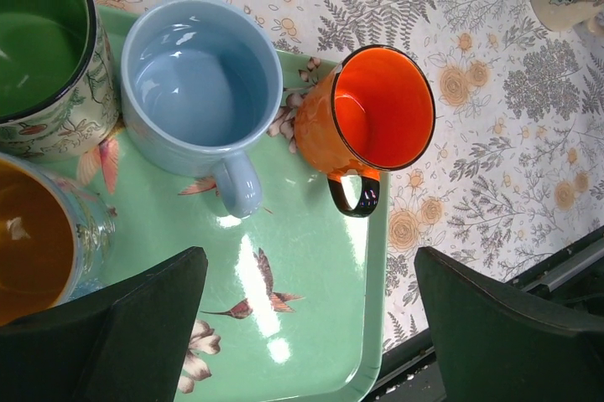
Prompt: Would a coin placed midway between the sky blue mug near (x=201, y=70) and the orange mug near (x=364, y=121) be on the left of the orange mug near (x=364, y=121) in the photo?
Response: Yes

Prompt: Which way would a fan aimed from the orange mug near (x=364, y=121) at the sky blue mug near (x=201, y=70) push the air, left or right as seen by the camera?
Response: Left

